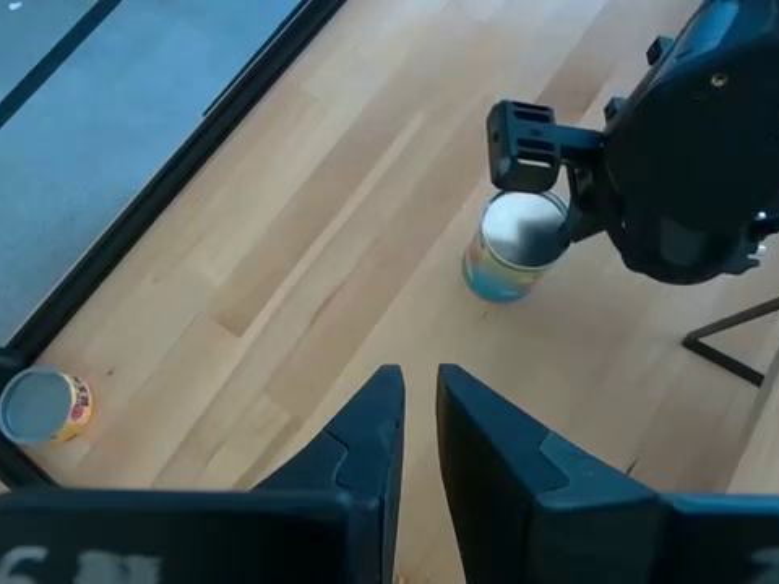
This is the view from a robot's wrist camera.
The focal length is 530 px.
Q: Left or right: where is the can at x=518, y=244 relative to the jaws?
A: Right.
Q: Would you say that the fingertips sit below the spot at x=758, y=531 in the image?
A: No.
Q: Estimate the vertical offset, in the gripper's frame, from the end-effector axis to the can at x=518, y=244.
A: Down: 1.5 in.
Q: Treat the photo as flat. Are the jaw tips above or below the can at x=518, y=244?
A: Below.
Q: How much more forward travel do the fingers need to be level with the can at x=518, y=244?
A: Roughly 10.9 in.
